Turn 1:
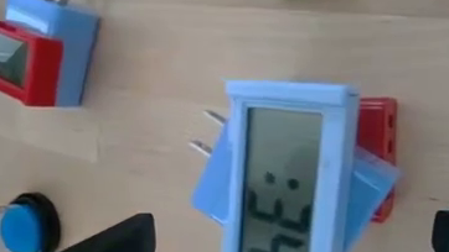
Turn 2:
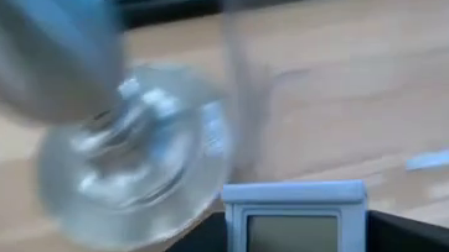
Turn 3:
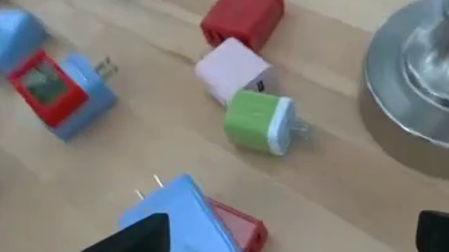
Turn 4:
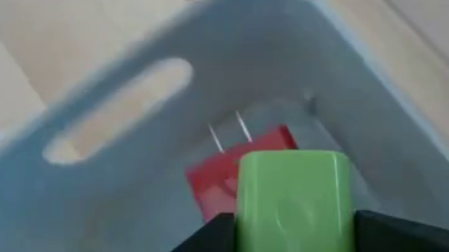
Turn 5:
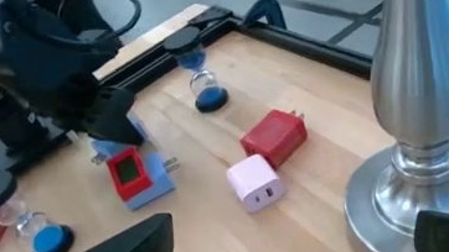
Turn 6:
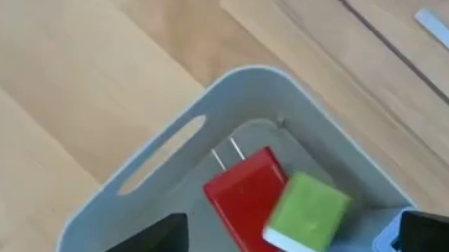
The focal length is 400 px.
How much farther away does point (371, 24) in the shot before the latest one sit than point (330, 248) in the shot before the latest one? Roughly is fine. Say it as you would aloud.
seventy-two inches
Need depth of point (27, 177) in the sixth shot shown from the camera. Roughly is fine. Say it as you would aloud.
eleven inches
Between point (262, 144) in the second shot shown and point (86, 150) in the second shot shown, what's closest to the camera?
point (86, 150) in the second shot shown
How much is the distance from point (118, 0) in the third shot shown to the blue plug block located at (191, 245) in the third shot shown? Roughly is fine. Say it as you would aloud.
eleven inches
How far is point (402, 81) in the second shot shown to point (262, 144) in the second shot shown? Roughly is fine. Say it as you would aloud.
five inches
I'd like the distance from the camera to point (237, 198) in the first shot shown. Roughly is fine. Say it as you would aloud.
five inches
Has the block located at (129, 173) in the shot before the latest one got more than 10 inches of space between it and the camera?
yes
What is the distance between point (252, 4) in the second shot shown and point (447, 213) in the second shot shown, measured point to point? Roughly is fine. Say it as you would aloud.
nine inches
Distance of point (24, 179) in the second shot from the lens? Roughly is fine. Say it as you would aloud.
eleven inches
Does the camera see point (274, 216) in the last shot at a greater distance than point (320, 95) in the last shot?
no
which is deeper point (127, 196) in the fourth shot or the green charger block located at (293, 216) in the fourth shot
point (127, 196) in the fourth shot
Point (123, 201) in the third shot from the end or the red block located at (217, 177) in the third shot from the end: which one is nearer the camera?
the red block located at (217, 177) in the third shot from the end
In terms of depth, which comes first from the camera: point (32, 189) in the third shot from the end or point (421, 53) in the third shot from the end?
point (32, 189) in the third shot from the end
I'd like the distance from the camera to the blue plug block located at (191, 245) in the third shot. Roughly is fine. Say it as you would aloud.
eight inches
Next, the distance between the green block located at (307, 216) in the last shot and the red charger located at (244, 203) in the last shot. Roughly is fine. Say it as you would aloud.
two inches
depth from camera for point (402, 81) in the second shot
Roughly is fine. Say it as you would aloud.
eleven inches
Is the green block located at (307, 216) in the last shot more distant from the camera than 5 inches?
yes
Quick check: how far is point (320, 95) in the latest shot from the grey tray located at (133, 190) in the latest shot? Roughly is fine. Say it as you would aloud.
five inches
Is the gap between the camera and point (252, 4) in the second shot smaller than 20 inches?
yes
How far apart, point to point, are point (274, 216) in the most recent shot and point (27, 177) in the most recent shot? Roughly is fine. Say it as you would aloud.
seven inches
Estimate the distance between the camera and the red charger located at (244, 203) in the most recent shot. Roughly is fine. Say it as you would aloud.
nine inches
